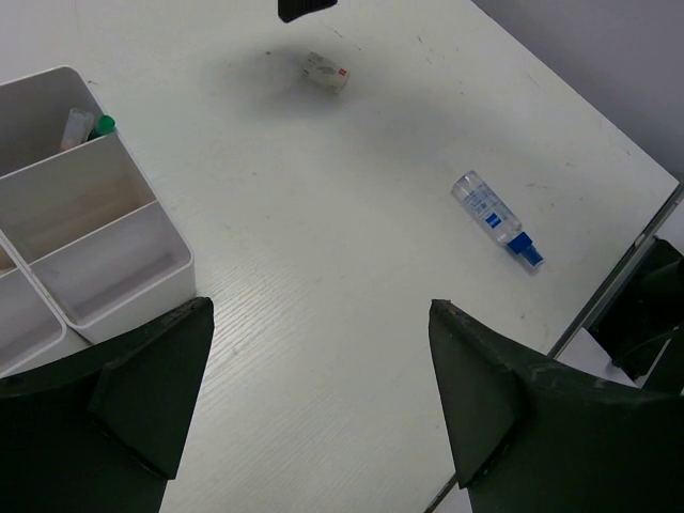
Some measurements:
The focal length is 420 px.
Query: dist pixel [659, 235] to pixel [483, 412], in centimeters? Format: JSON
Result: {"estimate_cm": 60.7}
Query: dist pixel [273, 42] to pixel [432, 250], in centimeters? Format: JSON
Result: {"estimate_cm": 33.6}
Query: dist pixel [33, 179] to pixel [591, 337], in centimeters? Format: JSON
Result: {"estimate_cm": 53.0}
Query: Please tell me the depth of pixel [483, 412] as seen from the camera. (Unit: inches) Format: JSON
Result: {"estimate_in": 3.7}
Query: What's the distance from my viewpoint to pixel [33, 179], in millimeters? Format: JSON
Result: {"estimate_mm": 276}
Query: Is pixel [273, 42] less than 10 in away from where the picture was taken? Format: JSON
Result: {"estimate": false}
